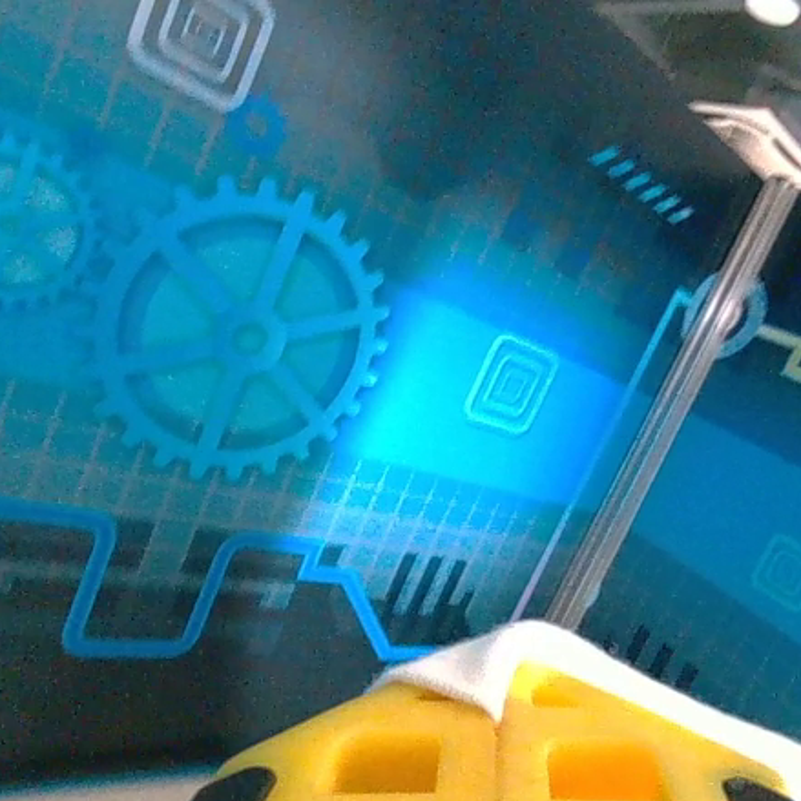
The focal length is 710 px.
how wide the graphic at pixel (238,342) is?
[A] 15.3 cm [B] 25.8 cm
B
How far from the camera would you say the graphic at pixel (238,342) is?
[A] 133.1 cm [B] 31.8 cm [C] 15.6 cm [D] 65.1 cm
D
